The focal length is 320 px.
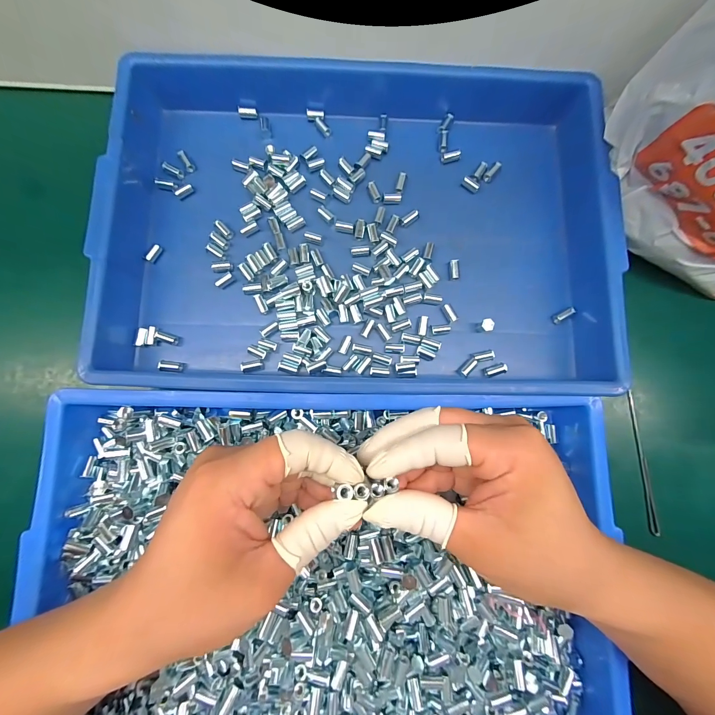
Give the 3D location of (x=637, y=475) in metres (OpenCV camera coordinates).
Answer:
(0.253, 0.106, 0.290)

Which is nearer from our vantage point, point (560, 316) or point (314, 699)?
point (314, 699)

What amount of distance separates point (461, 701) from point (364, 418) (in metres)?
0.211

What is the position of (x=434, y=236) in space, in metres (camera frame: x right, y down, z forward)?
(0.072, -0.112, 0.299)

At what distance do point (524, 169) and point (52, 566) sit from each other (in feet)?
1.668

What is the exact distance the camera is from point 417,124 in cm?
31.7

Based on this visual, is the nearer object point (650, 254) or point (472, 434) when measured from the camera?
point (472, 434)

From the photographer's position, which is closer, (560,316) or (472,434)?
(472,434)

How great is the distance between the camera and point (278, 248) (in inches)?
11.40

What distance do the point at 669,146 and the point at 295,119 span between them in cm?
30.3

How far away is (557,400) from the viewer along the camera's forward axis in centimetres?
25.3

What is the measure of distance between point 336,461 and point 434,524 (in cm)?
6.2

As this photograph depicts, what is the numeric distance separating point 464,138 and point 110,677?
17.51 inches

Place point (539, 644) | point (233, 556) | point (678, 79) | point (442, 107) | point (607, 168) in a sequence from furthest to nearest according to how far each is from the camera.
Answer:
point (442, 107)
point (607, 168)
point (539, 644)
point (678, 79)
point (233, 556)

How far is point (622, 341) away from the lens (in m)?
0.248

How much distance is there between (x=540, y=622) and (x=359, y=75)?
49.6 cm

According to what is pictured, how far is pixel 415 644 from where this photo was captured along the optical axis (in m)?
0.239

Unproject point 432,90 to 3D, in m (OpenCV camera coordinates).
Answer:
(0.073, -0.258, 0.311)

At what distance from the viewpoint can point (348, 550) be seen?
239 millimetres

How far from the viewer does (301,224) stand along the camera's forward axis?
293 millimetres

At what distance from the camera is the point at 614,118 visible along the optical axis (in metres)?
0.260

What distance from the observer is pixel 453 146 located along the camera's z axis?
310mm

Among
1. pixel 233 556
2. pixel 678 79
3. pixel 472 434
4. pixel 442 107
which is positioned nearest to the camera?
pixel 233 556
